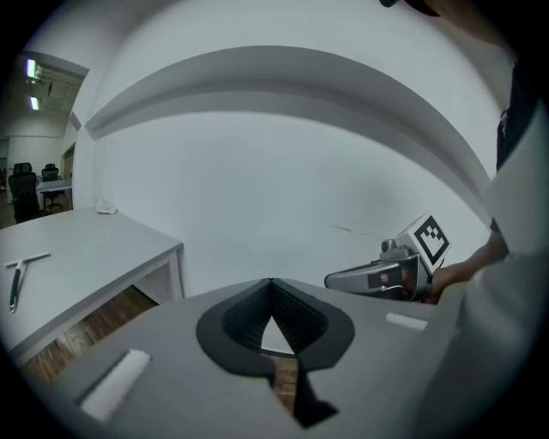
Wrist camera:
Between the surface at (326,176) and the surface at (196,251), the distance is 63.7 centimeters.
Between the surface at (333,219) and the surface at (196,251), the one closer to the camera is the surface at (333,219).
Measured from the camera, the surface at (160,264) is 43.3 centimeters away.
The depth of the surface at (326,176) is 42.4 centimeters.
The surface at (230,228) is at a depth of 49.8 centimeters.
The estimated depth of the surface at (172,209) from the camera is 51.4 centimeters.
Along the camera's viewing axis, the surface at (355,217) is 44.0 centimeters out.
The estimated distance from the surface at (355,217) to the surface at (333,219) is 9.1 centimeters.
